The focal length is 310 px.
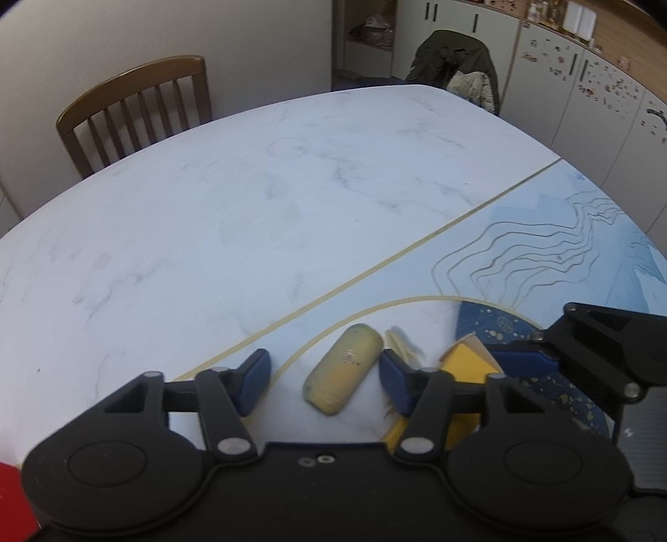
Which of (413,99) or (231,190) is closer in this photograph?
(231,190)

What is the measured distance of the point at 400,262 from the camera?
8.20 inches

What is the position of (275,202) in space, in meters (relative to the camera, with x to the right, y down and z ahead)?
(-0.042, -0.066, 0.243)

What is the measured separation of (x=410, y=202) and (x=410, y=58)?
232.7 centimetres

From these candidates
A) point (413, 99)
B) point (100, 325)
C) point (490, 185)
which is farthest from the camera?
point (413, 99)

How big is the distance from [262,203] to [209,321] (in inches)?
4.31

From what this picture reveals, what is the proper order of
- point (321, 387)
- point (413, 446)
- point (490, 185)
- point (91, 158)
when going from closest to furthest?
1. point (413, 446)
2. point (321, 387)
3. point (490, 185)
4. point (91, 158)

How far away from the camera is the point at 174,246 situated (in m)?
0.215

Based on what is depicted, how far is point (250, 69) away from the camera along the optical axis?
0.845m

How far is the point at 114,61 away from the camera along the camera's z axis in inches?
21.55

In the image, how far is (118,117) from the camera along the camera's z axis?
0.635 meters

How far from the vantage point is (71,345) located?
6.42 inches

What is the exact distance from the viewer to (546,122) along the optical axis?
130.5cm

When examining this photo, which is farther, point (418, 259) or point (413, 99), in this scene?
point (413, 99)

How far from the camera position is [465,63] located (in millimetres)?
930

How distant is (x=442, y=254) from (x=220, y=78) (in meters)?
0.984

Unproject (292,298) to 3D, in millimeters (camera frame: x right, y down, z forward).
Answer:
(-22, 8, 191)

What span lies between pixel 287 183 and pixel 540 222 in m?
0.240

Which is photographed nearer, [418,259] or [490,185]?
[418,259]

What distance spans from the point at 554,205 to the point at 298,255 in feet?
0.907

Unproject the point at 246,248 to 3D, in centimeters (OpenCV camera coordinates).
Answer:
(-5.7, -2.5, 21.4)

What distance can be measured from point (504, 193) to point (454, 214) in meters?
0.080

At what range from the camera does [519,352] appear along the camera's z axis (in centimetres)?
12.3
